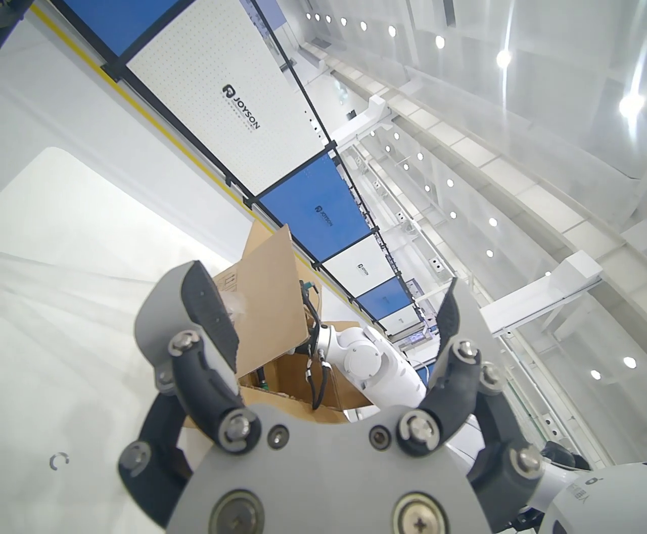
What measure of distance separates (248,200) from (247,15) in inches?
60.57

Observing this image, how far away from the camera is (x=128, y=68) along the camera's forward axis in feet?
5.350

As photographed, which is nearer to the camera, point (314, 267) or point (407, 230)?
point (314, 267)

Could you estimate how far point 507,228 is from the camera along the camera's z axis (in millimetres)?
8398

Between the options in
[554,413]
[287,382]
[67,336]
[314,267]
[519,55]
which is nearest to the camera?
[67,336]

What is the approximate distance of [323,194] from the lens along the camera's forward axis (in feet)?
9.518

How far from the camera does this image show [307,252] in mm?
3536

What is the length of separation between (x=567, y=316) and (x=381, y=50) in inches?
480.42

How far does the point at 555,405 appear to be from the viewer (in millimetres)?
7660

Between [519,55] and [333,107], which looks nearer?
[519,55]

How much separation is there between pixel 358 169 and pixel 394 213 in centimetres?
248.1

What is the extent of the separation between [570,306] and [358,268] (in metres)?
8.125

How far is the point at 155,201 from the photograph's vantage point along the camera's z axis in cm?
143.1

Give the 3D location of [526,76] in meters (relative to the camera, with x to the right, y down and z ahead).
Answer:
(5.378, -5.224, 5.989)

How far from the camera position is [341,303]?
13.803ft

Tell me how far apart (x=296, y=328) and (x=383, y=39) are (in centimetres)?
1267.9

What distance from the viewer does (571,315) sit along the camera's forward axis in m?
7.429

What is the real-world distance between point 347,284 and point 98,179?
4.074 m

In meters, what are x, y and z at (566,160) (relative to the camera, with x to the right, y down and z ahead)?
(6.770, -3.067, 6.340)

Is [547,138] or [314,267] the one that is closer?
[314,267]

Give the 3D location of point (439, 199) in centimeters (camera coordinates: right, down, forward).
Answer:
(470.3, -290.3, 1022.8)

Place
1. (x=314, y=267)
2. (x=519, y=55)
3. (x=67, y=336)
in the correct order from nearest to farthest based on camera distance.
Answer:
(x=67, y=336)
(x=314, y=267)
(x=519, y=55)

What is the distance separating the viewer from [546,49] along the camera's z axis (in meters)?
5.162
